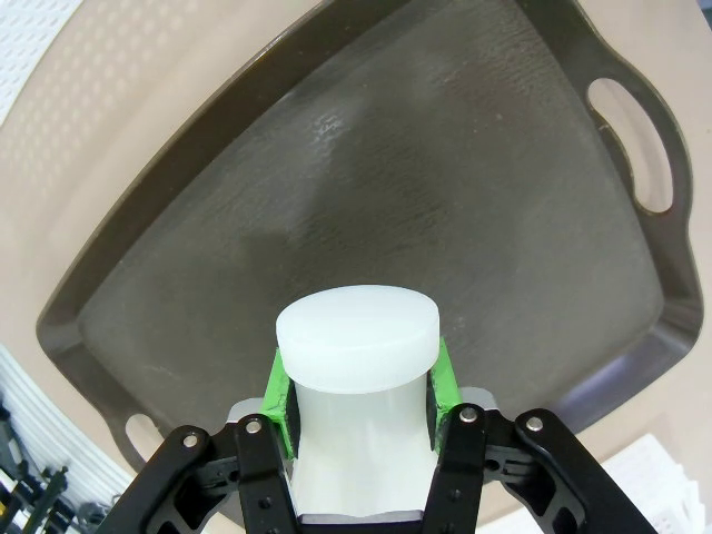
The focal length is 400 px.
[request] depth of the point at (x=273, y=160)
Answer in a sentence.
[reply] The point at (x=273, y=160) appears at a camera distance of 197 millimeters.
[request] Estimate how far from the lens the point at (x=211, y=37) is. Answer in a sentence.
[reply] The camera's distance to the point at (x=211, y=37) comes out to 173 millimeters.
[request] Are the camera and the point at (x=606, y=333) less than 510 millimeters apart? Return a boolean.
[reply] true
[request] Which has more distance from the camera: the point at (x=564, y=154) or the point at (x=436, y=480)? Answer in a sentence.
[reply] Given the point at (x=436, y=480) and the point at (x=564, y=154), the farther one from the lens is the point at (x=564, y=154).
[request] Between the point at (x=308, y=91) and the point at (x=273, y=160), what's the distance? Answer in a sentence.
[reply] distance from the point at (x=308, y=91) to the point at (x=273, y=160) is roughly 40 millimeters
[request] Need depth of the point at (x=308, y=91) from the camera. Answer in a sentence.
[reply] The distance between the lens and the point at (x=308, y=91) is 182 millimeters.
